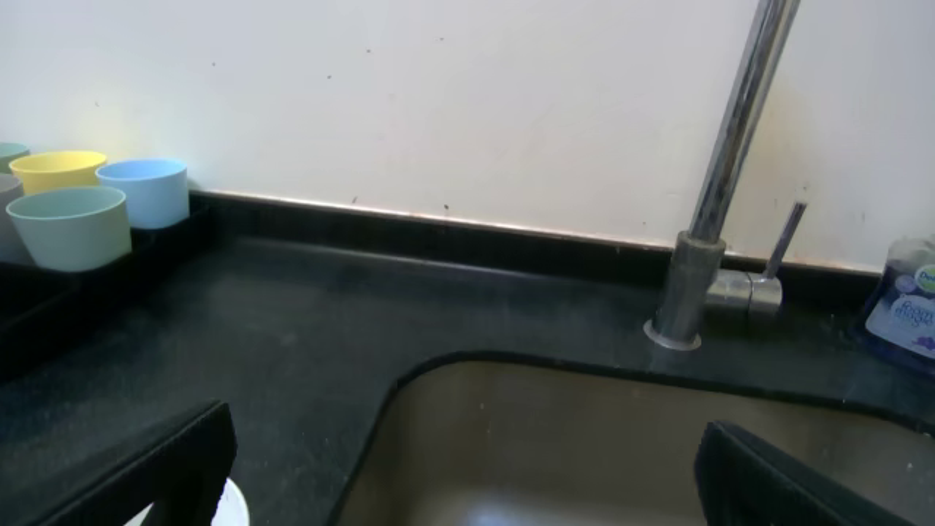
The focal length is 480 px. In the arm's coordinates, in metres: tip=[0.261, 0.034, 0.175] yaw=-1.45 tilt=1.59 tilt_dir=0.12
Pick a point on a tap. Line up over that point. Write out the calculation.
Tap: pixel (699, 285)
Where the gripper would land: below the image
Error right in the image ≈ 0.188 m
Error up in the image ≈ 0.262 m
Image right, in the arm's axes = (cos(yaw), sin(yaw)) = (cos(-1.45), sin(-1.45)) = (0.121, -0.993)
Image up, in the arm's axes = (-sin(yaw), cos(yaw)) = (0.993, 0.121)
Move = error right × image right + error up × image up = 0.188 × (0.121, -0.993) + 0.262 × (0.993, 0.121) = (0.283, -0.155) m
New position = tip + move = (0.261, 0.034) + (0.283, -0.155) = (0.544, -0.121) m
Length of the move = √(0.283² + (-0.155)²) = 0.323 m
Lined up already (within 0.02 m)? 0.323 ≥ 0.02, so no
